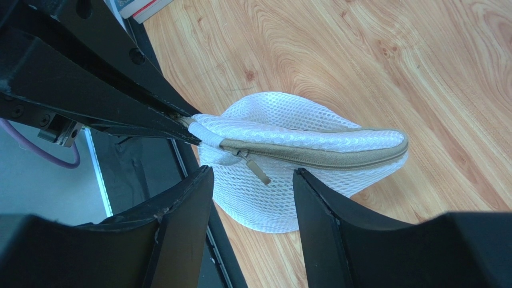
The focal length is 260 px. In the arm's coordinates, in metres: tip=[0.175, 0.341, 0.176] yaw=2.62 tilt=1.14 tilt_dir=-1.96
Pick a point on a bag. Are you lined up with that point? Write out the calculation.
Bag: pixel (276, 134)
Going straight down, the gripper lands at: (290, 189)
Offset right in the picture: about 0.015 m, ignoring height (the point only appears left of the landing spot because of the viewpoint)
Offset up in the picture: about 0.021 m
Picture right, in the arm's axes = (cos(yaw), sin(yaw)) = (cos(2.62), sin(2.62)) = (-0.867, 0.498)
Picture up, in the arm's axes = (-sin(yaw), cos(yaw)) = (-0.498, -0.867)
Move = offset right * picture right + offset up * picture up = 0.015 * (-0.867, 0.498) + 0.021 * (-0.498, -0.867) = (-0.023, -0.011) m
New position = tip + move = (0.175, 0.341) + (-0.023, -0.011) = (0.152, 0.330) m
Length of the move = sqrt((-0.023)^2 + (-0.011)^2) = 0.025 m
Lined up (within 0.02 m)? 0.025 >= 0.02, so no
